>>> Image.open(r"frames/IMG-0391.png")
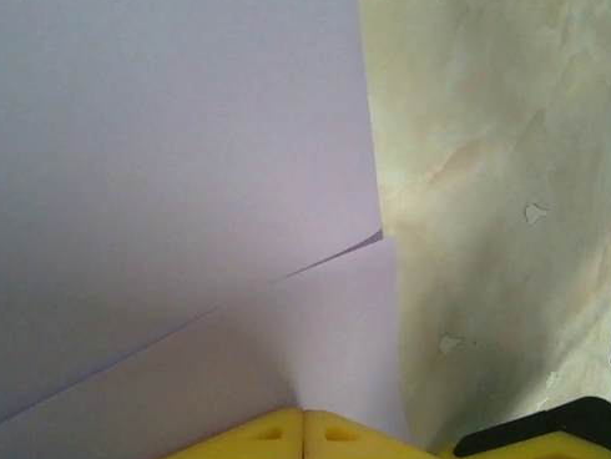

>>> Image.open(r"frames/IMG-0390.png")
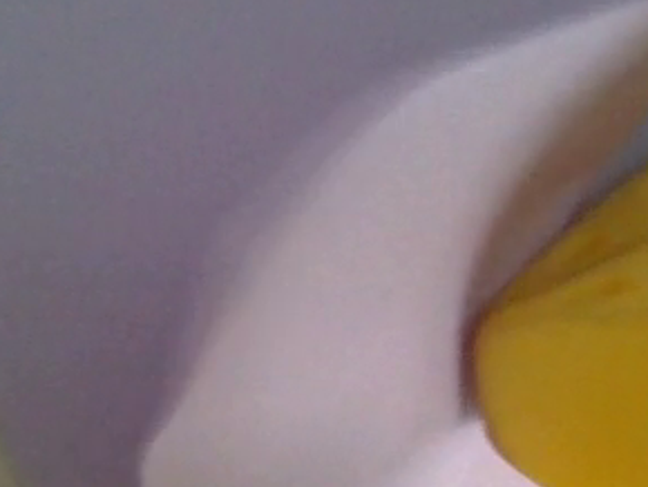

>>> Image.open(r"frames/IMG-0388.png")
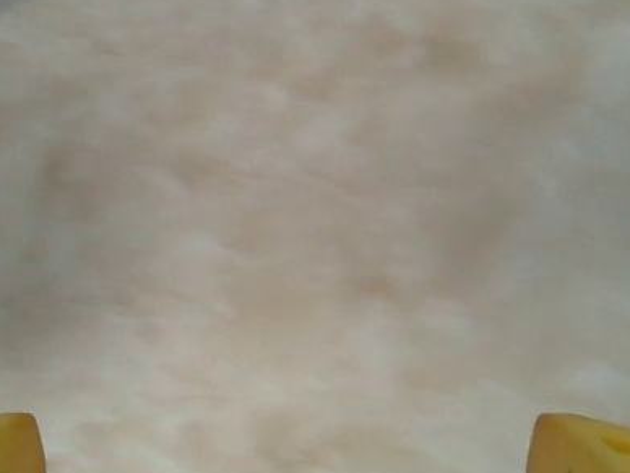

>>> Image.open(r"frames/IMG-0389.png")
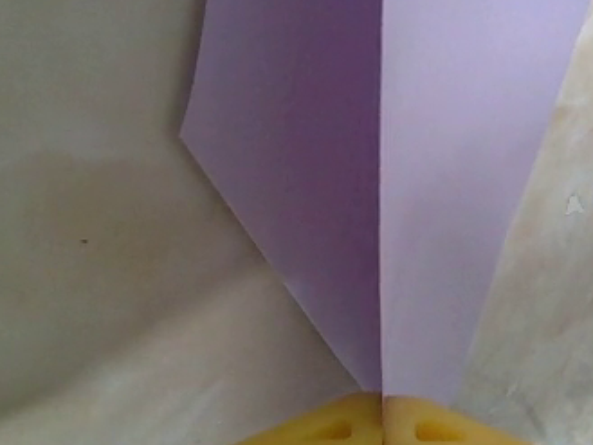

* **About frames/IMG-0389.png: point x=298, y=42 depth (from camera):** 7.2 cm
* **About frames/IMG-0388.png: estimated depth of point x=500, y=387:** 26.1 cm
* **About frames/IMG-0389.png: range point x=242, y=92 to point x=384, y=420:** 4.1 cm
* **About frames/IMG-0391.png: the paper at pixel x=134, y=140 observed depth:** 6.6 cm
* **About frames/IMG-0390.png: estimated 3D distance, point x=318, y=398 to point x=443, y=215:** 2.4 cm
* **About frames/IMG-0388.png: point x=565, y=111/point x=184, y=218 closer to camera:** point x=565, y=111
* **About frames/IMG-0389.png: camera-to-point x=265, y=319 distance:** 12.2 cm
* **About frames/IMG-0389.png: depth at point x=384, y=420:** 8.4 cm
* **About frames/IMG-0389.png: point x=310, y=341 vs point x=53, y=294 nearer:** point x=53, y=294
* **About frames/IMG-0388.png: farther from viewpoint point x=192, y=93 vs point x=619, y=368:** point x=192, y=93
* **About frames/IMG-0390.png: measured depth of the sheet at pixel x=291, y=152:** 8.4 cm
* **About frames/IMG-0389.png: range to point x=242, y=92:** 8.0 cm
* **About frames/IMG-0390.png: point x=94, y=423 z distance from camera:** 7.4 cm
